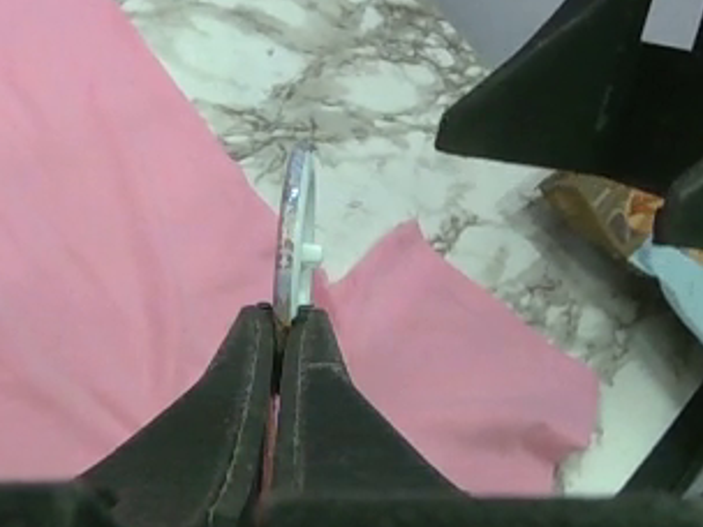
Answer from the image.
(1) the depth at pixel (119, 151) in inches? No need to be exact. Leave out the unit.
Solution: 21
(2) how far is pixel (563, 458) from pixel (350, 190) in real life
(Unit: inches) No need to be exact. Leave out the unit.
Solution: 9
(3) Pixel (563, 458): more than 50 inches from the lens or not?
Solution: No.
